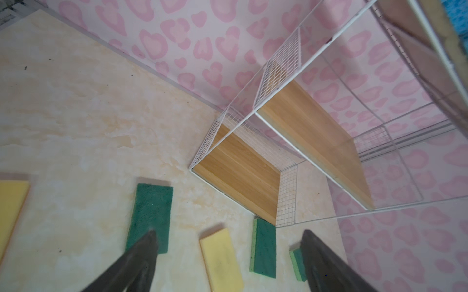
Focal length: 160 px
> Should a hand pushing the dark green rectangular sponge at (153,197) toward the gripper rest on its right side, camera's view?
No.
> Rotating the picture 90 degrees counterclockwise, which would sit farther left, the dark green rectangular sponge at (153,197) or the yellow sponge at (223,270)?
The dark green rectangular sponge.
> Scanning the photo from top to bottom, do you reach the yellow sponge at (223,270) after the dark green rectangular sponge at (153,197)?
Yes.
